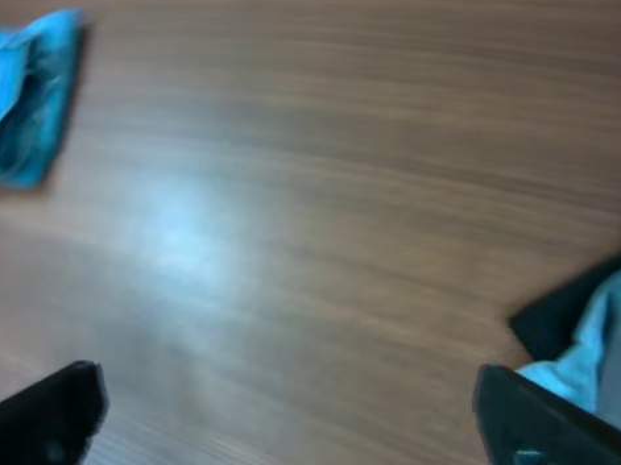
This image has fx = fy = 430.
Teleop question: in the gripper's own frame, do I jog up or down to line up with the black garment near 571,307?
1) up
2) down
2) down
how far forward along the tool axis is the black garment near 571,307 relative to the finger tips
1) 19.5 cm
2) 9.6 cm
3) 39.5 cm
1) 19.5 cm
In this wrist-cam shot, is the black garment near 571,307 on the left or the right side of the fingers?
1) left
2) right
2) right
